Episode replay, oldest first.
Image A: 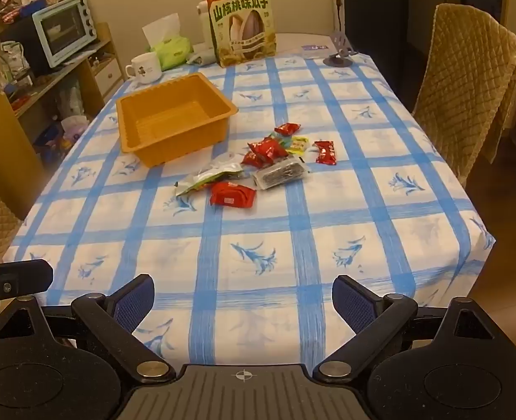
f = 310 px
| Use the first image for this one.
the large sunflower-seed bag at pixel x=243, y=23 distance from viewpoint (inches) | 31.0 |
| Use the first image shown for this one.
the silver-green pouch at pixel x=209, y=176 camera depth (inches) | 18.7 |
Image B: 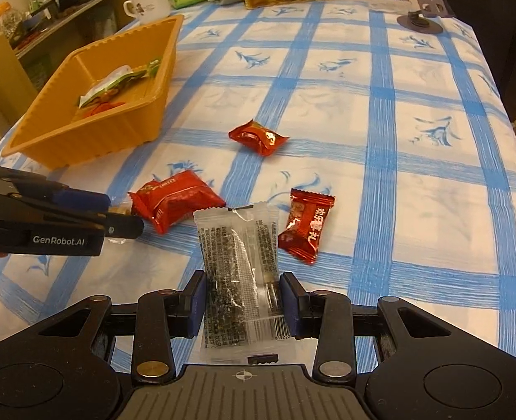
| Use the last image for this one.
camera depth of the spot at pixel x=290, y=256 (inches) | 8.6 |
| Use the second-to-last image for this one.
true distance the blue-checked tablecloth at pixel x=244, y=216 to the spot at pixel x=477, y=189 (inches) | 64.0 |
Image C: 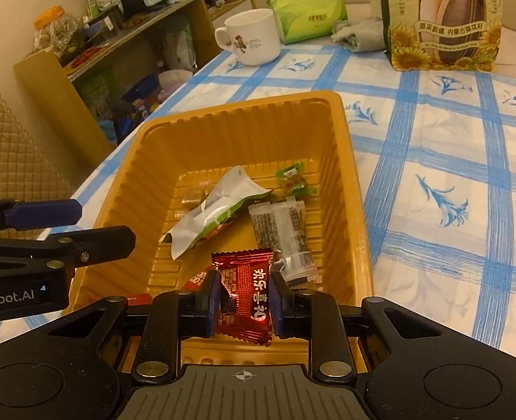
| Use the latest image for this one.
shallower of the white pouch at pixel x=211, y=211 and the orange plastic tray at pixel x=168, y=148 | white pouch |
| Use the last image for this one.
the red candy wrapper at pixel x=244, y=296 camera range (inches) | 5.3 |
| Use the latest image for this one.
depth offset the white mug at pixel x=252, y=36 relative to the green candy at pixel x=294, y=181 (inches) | 6.0 |
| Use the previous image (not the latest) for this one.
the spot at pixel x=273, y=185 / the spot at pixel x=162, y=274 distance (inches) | 4.5 |
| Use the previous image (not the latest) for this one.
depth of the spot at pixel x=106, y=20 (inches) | 42.1 |
